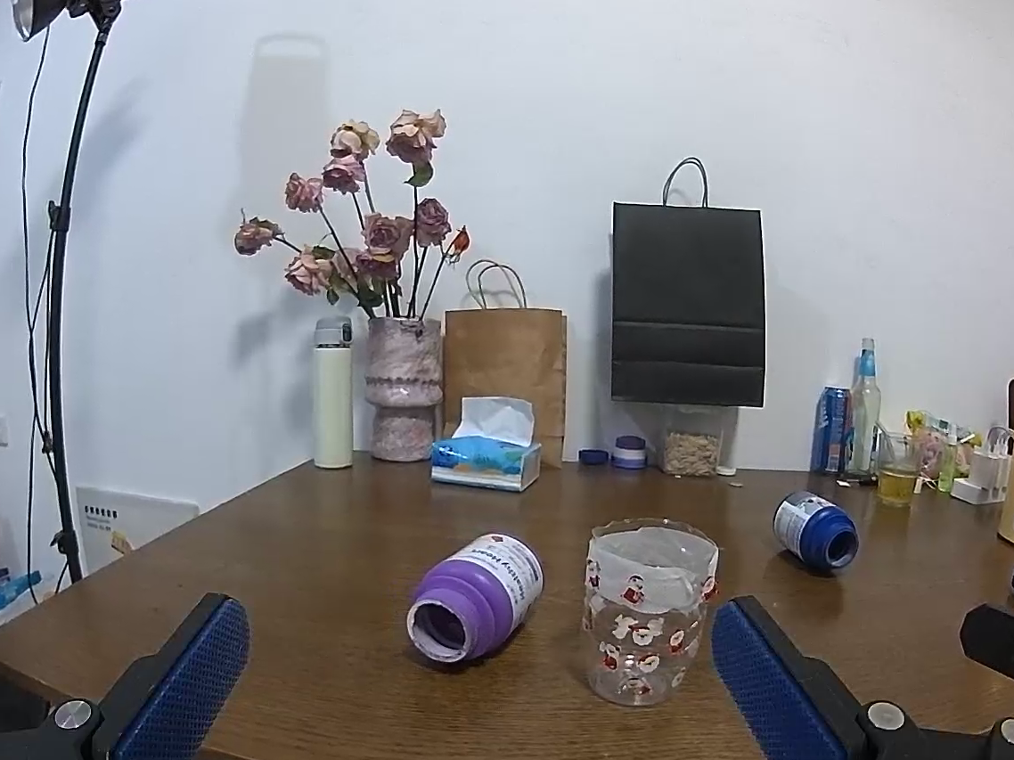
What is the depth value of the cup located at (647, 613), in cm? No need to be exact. 25cm
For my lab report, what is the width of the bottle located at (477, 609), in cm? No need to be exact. 6cm
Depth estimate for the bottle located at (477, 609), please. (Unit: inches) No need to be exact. 12in
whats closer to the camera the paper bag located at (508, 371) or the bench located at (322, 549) the bench
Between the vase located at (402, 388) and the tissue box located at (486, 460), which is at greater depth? the vase
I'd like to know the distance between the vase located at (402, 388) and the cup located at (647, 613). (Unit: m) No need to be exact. 0.68m
